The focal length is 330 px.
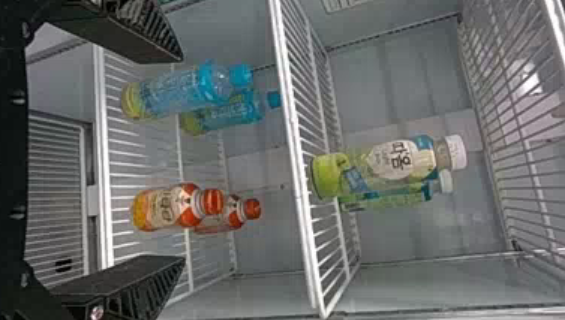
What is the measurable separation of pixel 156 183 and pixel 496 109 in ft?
1.88

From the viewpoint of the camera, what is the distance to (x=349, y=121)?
2.304 feet

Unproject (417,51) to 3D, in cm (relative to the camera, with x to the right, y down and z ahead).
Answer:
(28.5, -23.0, 66.5)

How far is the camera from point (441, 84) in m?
0.64

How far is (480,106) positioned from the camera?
59.0 cm

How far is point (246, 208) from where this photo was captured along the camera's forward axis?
23.05 inches

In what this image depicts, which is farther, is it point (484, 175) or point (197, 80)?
point (484, 175)

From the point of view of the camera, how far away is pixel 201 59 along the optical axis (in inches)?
26.68

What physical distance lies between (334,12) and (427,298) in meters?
0.48

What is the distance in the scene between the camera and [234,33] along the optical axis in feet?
1.97

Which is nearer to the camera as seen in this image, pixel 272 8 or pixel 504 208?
pixel 272 8

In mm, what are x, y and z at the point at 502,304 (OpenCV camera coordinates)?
(249, 164, 354)

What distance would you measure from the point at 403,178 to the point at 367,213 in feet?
1.02

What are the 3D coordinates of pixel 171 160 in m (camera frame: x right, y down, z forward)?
(-0.199, 0.001, 0.600)

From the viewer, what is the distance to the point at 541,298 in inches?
13.66

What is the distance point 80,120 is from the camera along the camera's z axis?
935mm

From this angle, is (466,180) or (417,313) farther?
(466,180)

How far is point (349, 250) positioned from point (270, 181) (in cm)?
24.0

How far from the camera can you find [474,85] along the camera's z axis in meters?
0.60

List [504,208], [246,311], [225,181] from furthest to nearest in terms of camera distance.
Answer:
1. [225,181]
2. [504,208]
3. [246,311]

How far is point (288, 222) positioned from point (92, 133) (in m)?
0.67

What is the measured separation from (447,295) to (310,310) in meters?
0.17

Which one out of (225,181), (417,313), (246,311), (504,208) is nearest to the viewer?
(417,313)
